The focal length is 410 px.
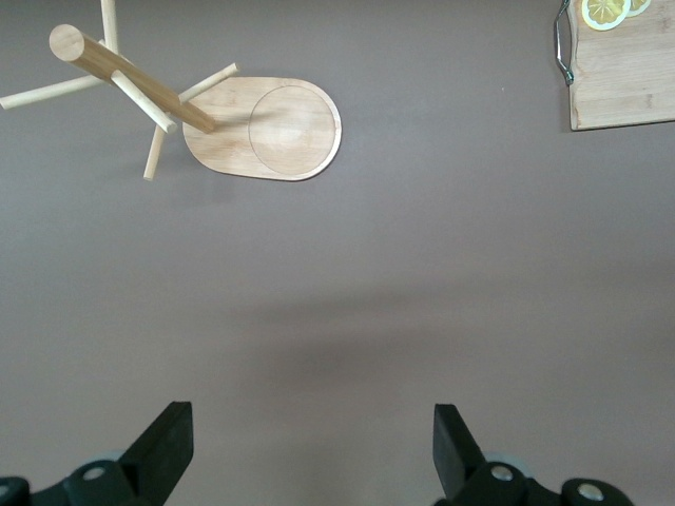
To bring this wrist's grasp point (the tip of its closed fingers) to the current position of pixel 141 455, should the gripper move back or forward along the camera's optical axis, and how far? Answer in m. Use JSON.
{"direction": "back", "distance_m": 0.050}

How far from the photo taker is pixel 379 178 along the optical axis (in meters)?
0.578

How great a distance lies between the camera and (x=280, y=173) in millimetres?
573

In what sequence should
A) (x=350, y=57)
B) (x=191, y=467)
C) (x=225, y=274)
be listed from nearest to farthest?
(x=350, y=57)
(x=225, y=274)
(x=191, y=467)

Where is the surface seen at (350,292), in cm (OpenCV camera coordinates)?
(1.4, 5.1, 60.0)

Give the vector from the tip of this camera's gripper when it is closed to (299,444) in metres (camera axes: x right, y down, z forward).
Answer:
(-0.055, 0.228, 0.467)

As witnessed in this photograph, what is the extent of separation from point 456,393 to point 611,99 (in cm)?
46.4

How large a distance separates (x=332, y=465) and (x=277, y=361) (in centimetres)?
18.9

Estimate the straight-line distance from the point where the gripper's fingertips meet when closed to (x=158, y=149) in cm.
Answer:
36.9

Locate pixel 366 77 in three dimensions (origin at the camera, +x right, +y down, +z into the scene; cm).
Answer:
(3.5, -24.8, 56.1)

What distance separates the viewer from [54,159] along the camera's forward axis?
1.912ft

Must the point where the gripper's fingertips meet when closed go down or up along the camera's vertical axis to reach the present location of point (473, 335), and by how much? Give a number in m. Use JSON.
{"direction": "down", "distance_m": 0.054}

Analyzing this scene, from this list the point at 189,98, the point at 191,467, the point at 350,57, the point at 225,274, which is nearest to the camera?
the point at 189,98

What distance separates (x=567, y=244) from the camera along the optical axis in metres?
0.585

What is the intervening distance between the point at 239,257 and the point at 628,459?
66.6 cm

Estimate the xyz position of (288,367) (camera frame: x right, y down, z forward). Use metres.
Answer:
(-0.079, 0.166, 0.615)

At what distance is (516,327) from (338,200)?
1.055 ft

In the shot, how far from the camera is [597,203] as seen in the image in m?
0.577

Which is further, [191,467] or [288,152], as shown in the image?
[191,467]

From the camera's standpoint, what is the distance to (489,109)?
22.17 inches

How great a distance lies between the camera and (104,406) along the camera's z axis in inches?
24.73

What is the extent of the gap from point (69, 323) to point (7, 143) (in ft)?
0.893

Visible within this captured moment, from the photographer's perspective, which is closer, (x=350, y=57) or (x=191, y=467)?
(x=350, y=57)

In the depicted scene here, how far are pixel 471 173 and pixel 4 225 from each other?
68.2 centimetres

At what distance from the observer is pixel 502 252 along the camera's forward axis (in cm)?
58.8

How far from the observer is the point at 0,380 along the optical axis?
625 mm

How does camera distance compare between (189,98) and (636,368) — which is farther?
(636,368)
